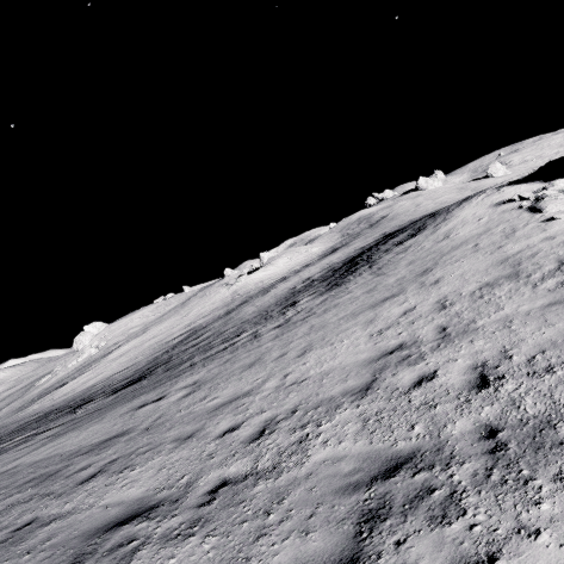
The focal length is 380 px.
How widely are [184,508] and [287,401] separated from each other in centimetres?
312

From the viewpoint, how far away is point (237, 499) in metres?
5.38

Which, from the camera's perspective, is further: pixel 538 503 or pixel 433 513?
pixel 433 513

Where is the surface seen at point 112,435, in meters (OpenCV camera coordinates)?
(-4.90, 4.55, 11.40)

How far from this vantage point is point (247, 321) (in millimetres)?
24212

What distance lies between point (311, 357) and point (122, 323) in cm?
5318

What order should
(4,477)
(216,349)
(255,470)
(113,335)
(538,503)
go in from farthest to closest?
(113,335) → (216,349) → (4,477) → (255,470) → (538,503)

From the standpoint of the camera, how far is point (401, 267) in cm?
1603

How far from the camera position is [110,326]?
194ft

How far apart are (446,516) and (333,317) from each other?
1005 cm

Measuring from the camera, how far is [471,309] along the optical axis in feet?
29.3

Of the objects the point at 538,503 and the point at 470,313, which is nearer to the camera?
the point at 538,503

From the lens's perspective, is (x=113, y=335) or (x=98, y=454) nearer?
(x=98, y=454)

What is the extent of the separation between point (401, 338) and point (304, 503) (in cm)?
537

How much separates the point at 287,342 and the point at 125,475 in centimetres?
656

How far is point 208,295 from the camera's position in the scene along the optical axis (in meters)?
48.6

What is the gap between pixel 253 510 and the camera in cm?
493

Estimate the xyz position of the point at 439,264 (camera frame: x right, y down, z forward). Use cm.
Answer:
(591, -63, 1385)

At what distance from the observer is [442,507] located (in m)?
3.70

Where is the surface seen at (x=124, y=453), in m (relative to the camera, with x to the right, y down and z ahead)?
(-3.69, 4.10, 9.17)

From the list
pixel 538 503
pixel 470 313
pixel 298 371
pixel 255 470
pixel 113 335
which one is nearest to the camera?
pixel 538 503

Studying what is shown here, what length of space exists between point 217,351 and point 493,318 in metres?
13.0

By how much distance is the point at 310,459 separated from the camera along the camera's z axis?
225 inches
